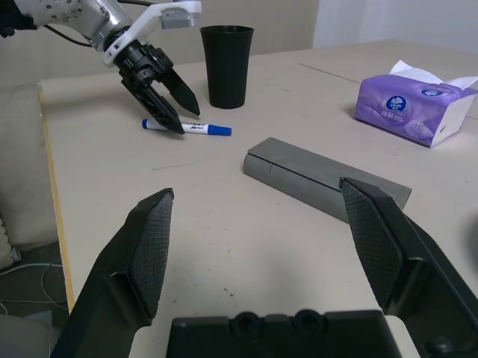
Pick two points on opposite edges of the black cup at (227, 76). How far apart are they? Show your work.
Physical size ≈ 13.7 cm
Endpoints: (227, 25), (227, 109)
Size in pixels = 109 − 25 = 84 px
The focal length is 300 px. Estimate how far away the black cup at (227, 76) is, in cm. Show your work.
Depth = focal length × physical size / size in pixels = 300 × 13.7 / 84 = 48.9 cm
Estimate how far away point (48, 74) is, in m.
0.960
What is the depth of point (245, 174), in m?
0.334
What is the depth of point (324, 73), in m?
0.682
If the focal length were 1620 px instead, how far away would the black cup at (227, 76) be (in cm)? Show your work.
Depth = focal length × physical size / size in pixels = 1620 × 13.7 / 84 = 264.2 cm
